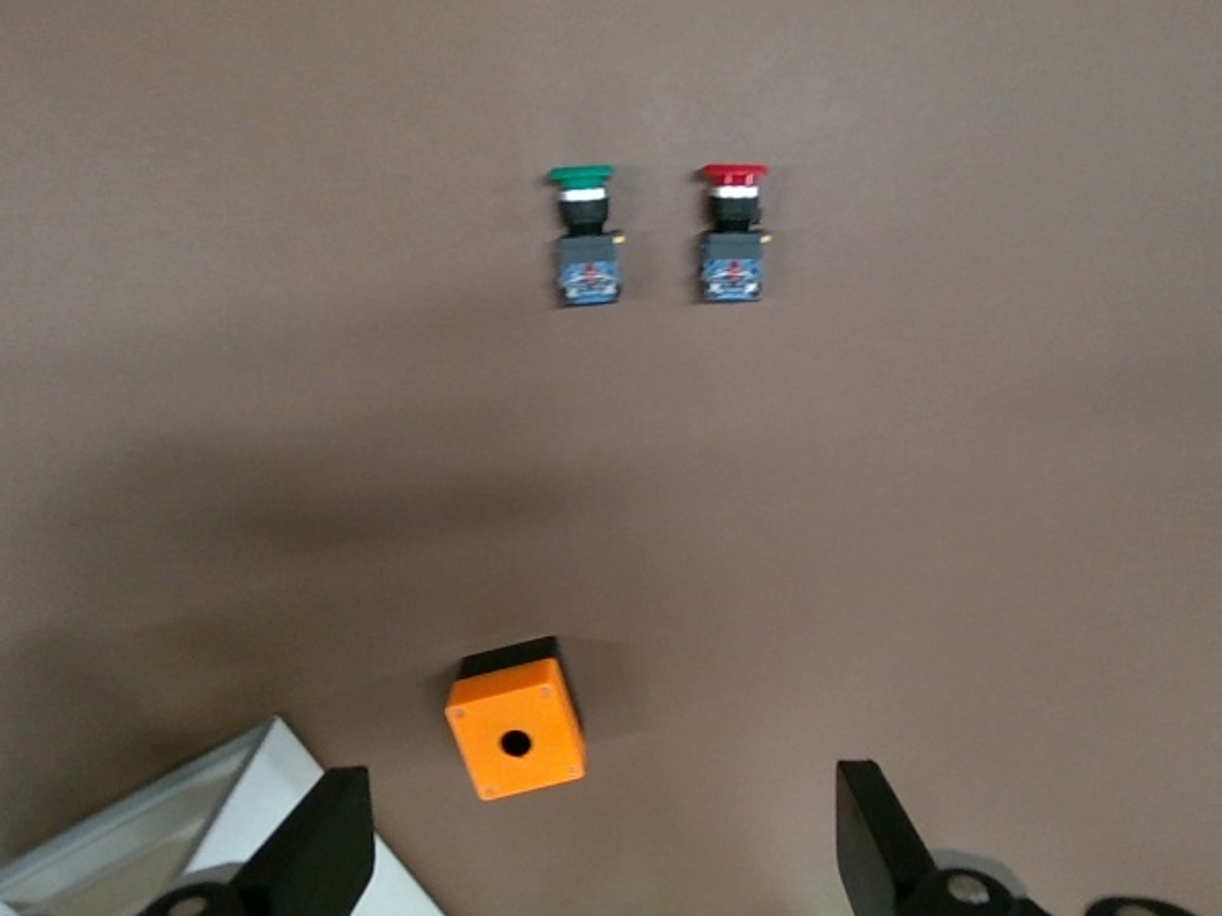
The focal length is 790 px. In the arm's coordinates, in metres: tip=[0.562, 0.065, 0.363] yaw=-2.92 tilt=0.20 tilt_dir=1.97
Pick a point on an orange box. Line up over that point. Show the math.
Orange box: at (511, 708)
Spot straight below the gripper: (613, 404)
Gap right in the image ≈ -0.072 m
Gap up in the image ≈ -0.188 m
Image right, in the arm's axes = (cos(yaw), sin(yaw)) = (cos(-2.92), sin(-2.92)) = (-0.976, -0.220)
Image up, in the arm's axes = (-sin(yaw), cos(yaw)) = (0.220, -0.976)
Move = gap right × image right + gap up × image up = -0.072 × (-0.976, -0.220) + (-0.188) × (0.220, -0.976) = (0.029, 0.199) m
Target = tip + move = (0.562, 0.065) + (0.029, 0.199) = (0.591, 0.264) m
Distance to move = √(0.029² + 0.199²) = 0.201 m
Already lined up (within 0.02 m)? 0.201 ≥ 0.02, so no
